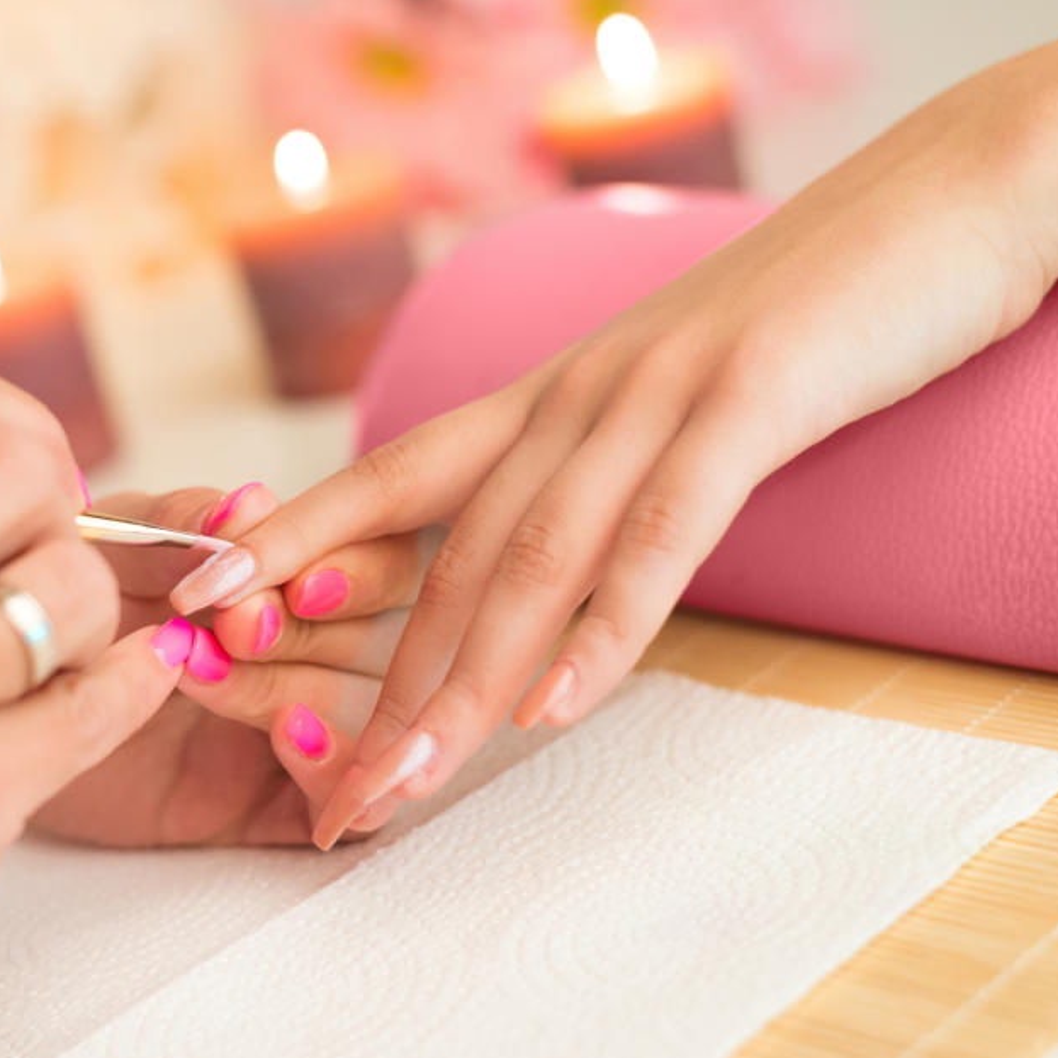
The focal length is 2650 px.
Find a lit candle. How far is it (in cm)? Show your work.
Pixel: (321, 262)
Opposite edges: (318, 140), (321, 394)
Apparent size = sqrt((321 - 318)^2 + (394 - 140)^2) = 254 px
Real size ≈ 7.7 cm
Depth = focal length * real size / apparent size = 2650 * 7.7 / 254 = 80.3 cm
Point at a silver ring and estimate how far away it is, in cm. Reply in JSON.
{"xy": [26, 625], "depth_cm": 42.3}
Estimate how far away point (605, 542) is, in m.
0.50
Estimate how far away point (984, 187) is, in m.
0.52
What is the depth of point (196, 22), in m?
0.90
